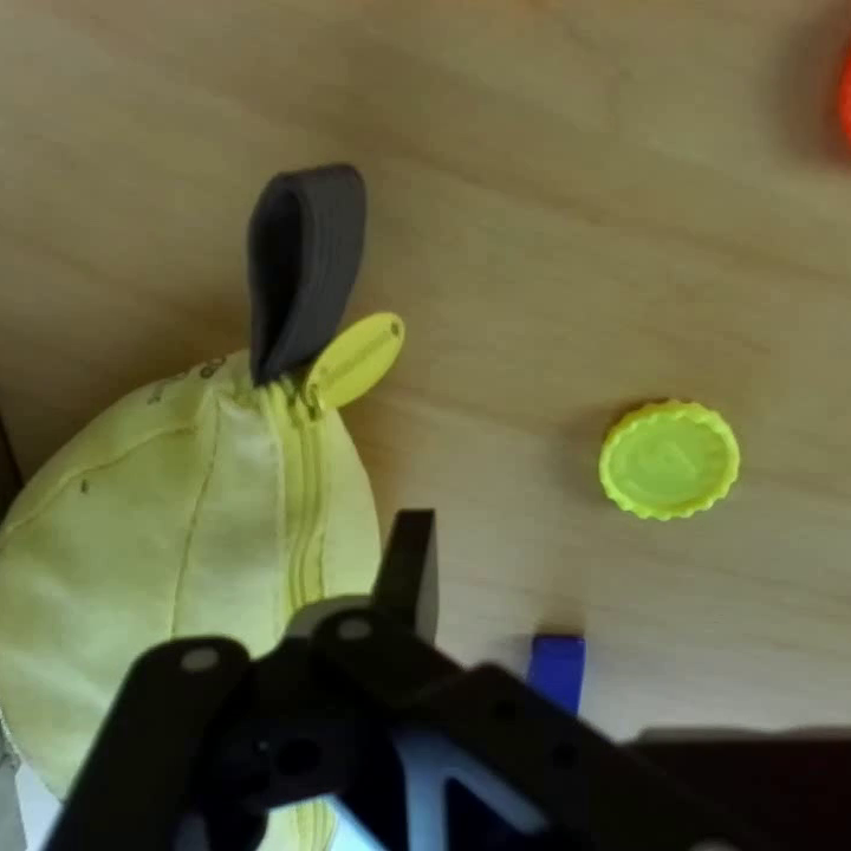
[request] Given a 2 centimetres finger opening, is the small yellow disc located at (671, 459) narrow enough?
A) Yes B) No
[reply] B
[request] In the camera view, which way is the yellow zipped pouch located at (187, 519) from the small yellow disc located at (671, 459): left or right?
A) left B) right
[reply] A
